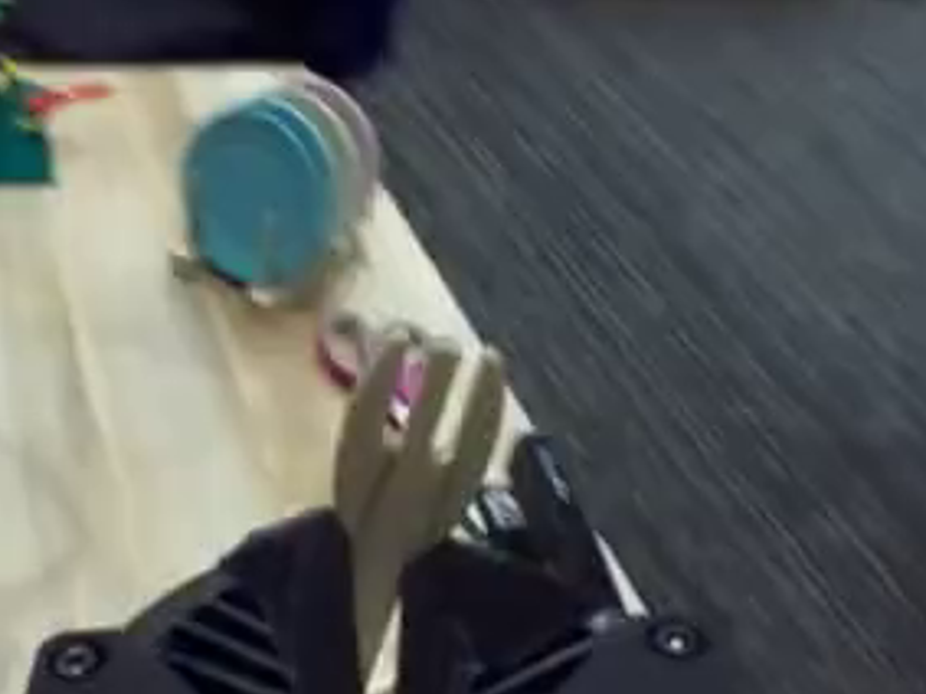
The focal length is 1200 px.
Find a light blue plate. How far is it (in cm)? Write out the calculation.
Pixel: (260, 162)
Edge pixels: (260, 99), (260, 286)
Size in pixels = 286 - 99 = 187 px
Real size ~ 12.1 cm
Depth = focal length * real size / size in pixels = 1200 * 12.1 / 187 = 77.6 cm
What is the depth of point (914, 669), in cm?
176.3
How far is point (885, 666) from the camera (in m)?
1.753
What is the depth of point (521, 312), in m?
2.281
